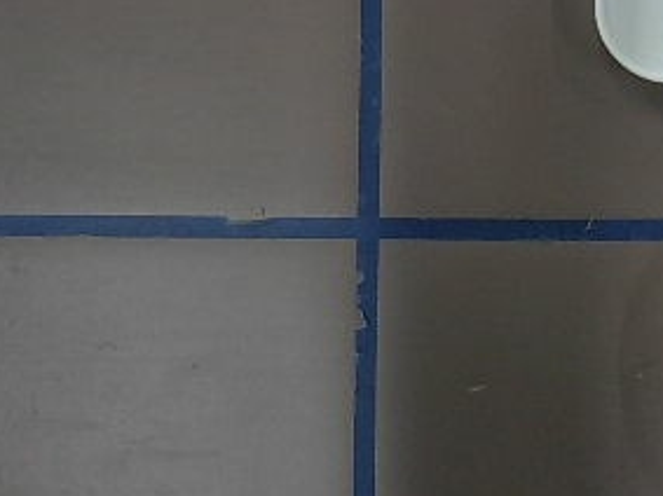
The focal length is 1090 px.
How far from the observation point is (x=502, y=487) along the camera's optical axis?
50.8 centimetres

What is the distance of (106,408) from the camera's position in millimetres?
507

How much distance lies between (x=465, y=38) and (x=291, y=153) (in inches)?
3.70

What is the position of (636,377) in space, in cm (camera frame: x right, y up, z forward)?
(14.0, -6.0, 50.1)

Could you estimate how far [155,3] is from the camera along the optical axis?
1.587 ft

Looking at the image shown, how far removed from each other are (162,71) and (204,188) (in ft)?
0.184

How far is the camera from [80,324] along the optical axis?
1.648 ft

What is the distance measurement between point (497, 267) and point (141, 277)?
0.162m

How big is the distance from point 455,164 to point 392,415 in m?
0.119

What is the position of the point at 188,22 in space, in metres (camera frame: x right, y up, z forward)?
(-0.064, 0.102, 0.485)

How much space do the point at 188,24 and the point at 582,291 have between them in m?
0.216

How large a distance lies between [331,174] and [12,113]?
0.479 ft

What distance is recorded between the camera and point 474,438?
19.89 inches

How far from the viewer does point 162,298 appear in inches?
19.69

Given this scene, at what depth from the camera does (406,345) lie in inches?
19.71

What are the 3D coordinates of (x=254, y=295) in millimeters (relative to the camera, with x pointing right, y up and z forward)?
(-35, -22, 499)

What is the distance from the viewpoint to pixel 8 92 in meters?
0.490

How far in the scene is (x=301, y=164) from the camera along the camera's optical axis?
0.491 m
